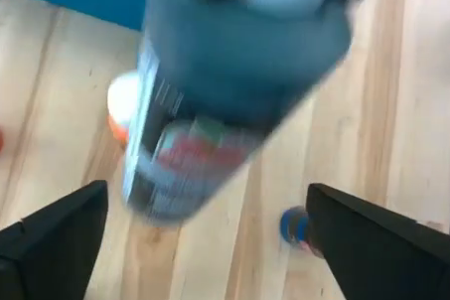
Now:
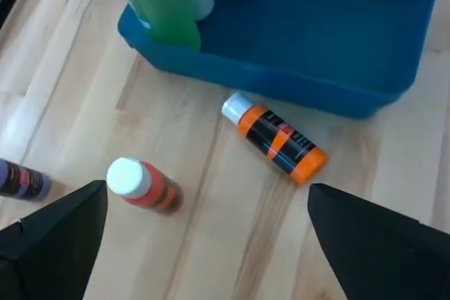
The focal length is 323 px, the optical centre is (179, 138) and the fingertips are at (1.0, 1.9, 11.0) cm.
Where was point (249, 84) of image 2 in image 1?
[75, 0]
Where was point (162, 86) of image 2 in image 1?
out of view
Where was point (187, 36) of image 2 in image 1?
out of view
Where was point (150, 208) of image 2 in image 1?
out of view
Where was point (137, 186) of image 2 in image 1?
out of view
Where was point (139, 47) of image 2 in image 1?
out of view
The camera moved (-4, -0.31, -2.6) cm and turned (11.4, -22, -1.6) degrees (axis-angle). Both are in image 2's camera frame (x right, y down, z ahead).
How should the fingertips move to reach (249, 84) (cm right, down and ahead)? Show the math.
Same point in image 1: (75, 0)
Lens distortion: small
Corrected for the turn = (75, 0) rotated by (-11.4, 22, 1.6) degrees = (208, 75)
Shift in x = 208 - 249 = -41 px
Pixels from centre = 208 - 179 = 29 px
Depth = (focal length * move right - pixels from centre * move ahead) / shift = (323 * (-4) - 29 * (-2.6)) / (-41) = (-1292 - (-75.4)) / (-41) = -1216.6 / (-41) = 29.7 cm
Right of the camera = (x - centre x) * depth / focal length = (249 - 179) * 29.7 / 323 = 6.4 cm
Down from the camera = (y - centre y) * depth / focal length = (84 - 138) * 29.7 / 323 = -5.0 cm
From the fingertips = (right, down, depth) - fingertips = (6.4, -5.0, 29.7) - (1.0, 1.9, 11.0) = (5.4, -6.9, 18.7) cm
Between the fingers? no
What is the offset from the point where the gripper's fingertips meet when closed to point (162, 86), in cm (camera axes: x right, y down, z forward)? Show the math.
Same point in image 1: out of view, so can't triangulate
Estimated depth: about 35.4 cm
Right of the camera = (x - centre x) * depth / focal length = (162 - 179) * 35.4 / 323 = -1.9 cm
Down from the camera = (y - centre y) * depth / focal length = (86 - 138) * 35.4 / 323 = -5.7 cm
From the fingertips = (right, down, depth) - fingertips = (-1.9, -5.7, 35.4) - (1.0, 1.9, 11.0) = (-2.9, -7.6, 24.4) cm
Between the fingers? no
